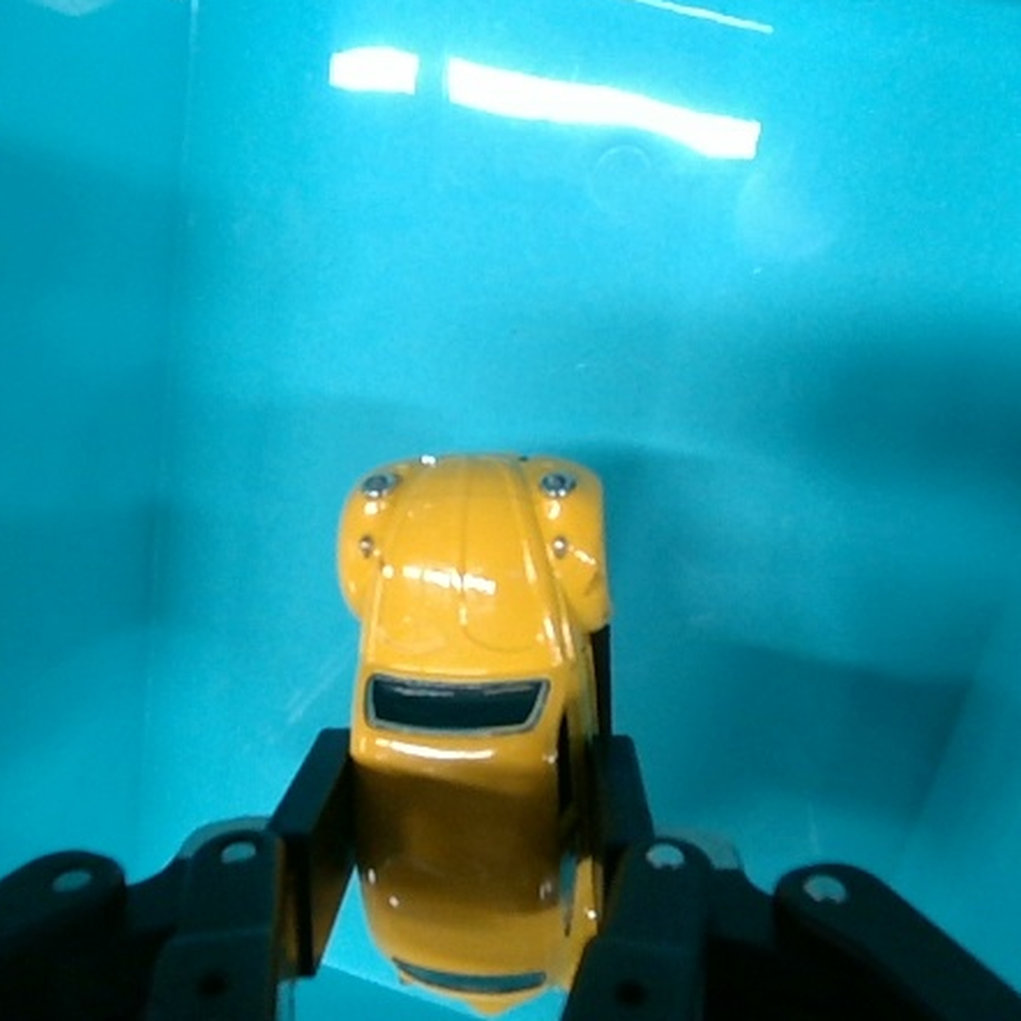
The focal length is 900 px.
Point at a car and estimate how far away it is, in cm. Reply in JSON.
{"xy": [473, 581], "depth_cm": 14.1}
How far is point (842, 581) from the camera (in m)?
0.219
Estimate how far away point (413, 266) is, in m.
0.221
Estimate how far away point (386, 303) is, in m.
0.225
